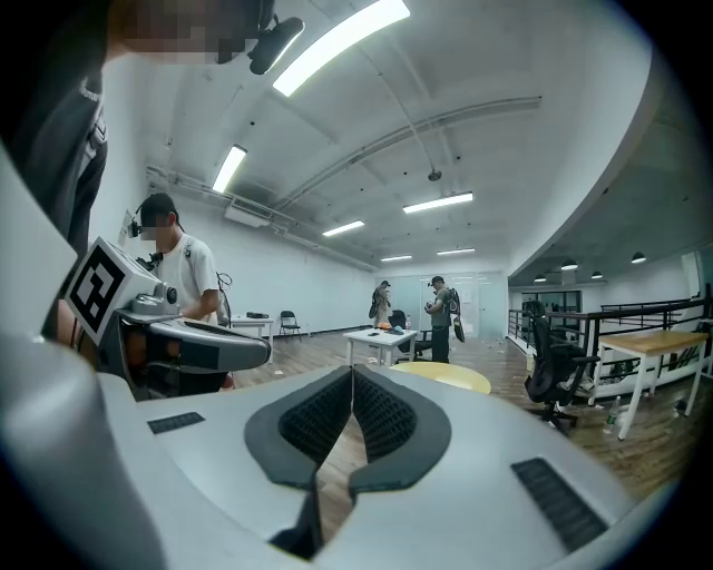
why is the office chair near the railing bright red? it isn't red, it's black
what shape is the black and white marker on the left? square
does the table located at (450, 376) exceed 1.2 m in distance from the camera no
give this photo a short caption people working in a large white room
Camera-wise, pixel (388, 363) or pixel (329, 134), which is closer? pixel (388, 363)
